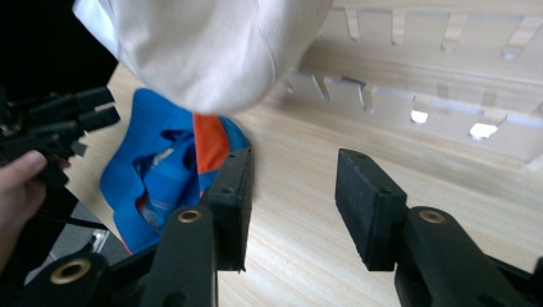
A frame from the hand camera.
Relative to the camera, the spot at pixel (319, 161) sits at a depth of 11 in.
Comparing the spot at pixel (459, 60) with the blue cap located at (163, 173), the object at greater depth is the blue cap located at (163, 173).
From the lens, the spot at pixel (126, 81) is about 19 in away.
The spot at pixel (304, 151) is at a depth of 11 in.
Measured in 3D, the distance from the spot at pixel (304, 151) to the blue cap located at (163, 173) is 6 in.
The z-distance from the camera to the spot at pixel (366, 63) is 11 in.
